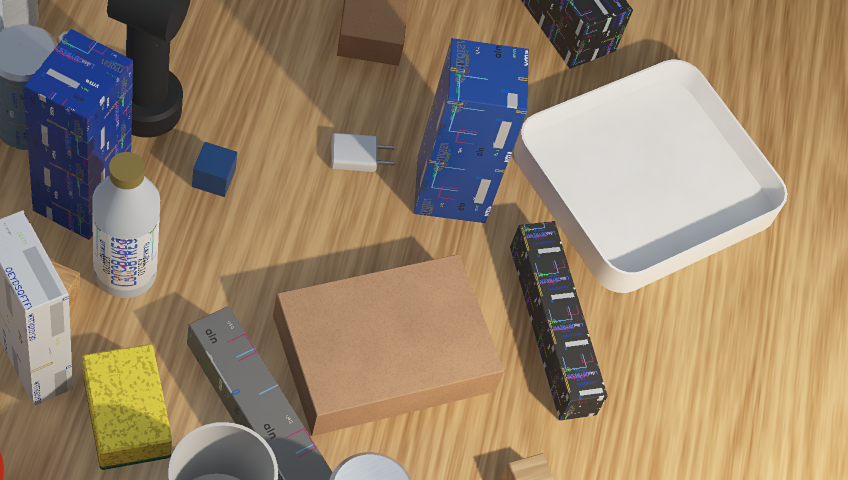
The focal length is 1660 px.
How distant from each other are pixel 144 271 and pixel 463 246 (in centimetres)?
32.0

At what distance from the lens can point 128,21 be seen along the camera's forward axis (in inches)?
59.70

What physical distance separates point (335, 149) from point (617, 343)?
0.34 m

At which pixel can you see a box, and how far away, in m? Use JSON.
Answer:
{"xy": [373, 30], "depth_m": 1.724}

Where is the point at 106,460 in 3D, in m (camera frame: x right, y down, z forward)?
(-0.278, 0.193, 1.456)

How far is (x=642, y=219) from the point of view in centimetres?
170.0

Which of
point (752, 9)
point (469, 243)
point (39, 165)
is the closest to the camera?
point (39, 165)

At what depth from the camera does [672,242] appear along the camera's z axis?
1691mm

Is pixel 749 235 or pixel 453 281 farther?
pixel 749 235

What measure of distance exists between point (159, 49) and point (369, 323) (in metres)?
0.32

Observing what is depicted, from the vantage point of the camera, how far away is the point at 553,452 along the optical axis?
5.094ft

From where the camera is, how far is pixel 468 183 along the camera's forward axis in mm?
1609

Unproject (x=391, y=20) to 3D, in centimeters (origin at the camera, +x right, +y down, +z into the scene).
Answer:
(-3.4, -22.9, 173.4)

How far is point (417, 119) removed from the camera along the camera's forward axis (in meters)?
1.72

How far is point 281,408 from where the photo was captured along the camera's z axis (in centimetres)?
148.7

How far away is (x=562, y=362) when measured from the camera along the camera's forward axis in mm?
1552

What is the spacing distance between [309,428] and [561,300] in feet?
0.89

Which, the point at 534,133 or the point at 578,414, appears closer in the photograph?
the point at 578,414
